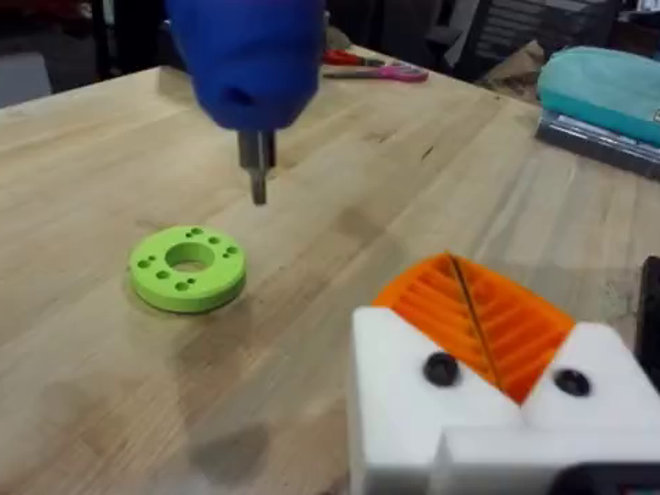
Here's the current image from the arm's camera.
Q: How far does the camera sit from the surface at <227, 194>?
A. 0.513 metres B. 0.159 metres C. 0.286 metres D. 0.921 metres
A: A
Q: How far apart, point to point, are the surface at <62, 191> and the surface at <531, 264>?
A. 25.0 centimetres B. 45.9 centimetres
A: B
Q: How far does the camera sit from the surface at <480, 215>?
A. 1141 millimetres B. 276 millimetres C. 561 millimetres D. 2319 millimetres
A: C
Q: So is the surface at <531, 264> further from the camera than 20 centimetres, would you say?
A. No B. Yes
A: B
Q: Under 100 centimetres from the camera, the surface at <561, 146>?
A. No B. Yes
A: B
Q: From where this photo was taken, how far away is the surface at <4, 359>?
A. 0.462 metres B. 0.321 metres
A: B
